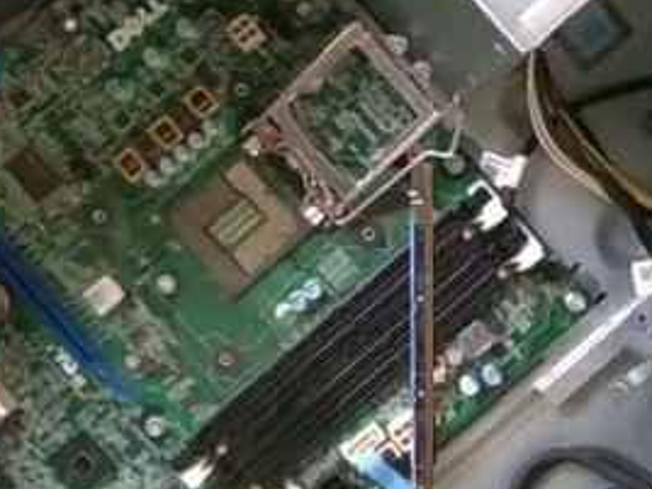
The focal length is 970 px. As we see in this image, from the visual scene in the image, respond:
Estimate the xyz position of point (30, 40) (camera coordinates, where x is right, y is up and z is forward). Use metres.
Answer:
(-0.115, 0.080, 0.379)

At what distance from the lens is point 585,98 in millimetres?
377

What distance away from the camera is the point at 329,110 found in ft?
1.228

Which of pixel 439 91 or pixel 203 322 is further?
pixel 203 322

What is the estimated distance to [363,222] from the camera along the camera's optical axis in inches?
14.81

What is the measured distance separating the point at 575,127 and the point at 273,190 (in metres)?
0.119

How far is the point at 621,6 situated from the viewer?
379 mm

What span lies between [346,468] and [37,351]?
13.1 centimetres

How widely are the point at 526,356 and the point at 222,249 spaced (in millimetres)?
127

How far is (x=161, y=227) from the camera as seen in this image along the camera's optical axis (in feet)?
1.245

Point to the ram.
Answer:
(417, 368)

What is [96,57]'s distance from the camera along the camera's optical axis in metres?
0.378

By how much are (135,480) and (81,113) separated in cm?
14.7

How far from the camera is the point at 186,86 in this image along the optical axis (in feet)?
1.232

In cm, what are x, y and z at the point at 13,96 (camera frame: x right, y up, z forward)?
(-12.2, 5.8, 37.9)

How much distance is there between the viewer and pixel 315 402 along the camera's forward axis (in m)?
0.376

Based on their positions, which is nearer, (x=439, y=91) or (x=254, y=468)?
(x=439, y=91)
